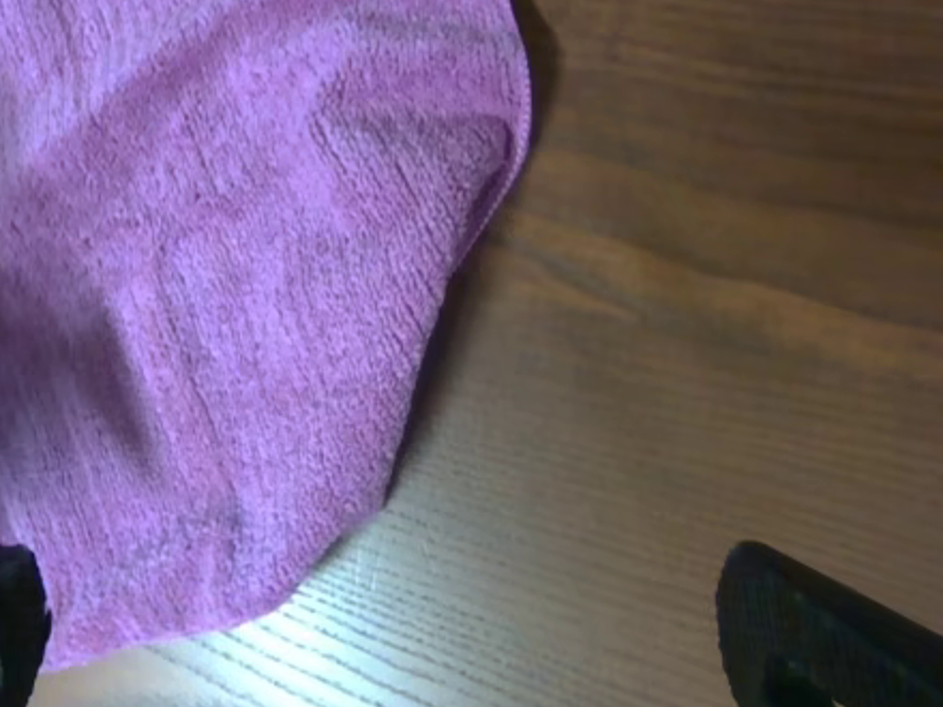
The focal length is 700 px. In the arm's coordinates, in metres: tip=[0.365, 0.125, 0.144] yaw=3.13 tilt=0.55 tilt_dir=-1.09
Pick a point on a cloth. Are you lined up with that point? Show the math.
Cloth: at (232, 155)
Going straight down, the gripper lands at: (495, 467)
Gap right in the picture ≈ -0.097 m
Gap up in the picture ≈ 0.116 m
Picture right, in the arm's axes = (cos(yaw), sin(yaw)) = (cos(3.13), sin(3.13)) = (-1.000, 0.012)
Picture up, in the arm's axes = (-sin(yaw), cos(yaw)) = (-0.012, -1.000)
Move = gap right × picture right + gap up × picture up = -0.097 × (-1.000, 0.012) + 0.116 × (-0.012, -1.000) = (0.096, -0.117) m
New position = tip + move = (0.365, 0.125) + (0.096, -0.117) = (0.461, 0.008) m
Length of the move = √(0.096² + (-0.117)²) = 0.151 m
Lined up (within 0.02 m)? 0.151 ≥ 0.02, so no
